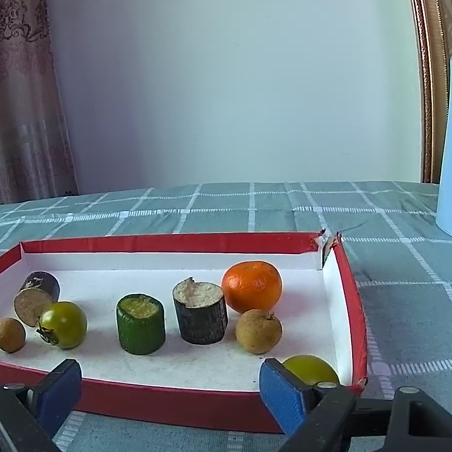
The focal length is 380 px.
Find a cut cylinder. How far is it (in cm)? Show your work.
Position in the image: (141, 324)
Edges: (139, 293), (142, 355)
Size in the image = sqrt((142 - 139)^2 + (355 - 293)^2) = 62 px
Actual size: about 4.2 cm
Depth = focal length * actual size / size in the image = 380 * 4.2 / 62 = 25.7 cm
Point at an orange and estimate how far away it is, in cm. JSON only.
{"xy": [252, 286], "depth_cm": 25.8}
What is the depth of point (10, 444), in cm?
6.4
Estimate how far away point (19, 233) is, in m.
0.532
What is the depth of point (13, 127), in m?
1.164
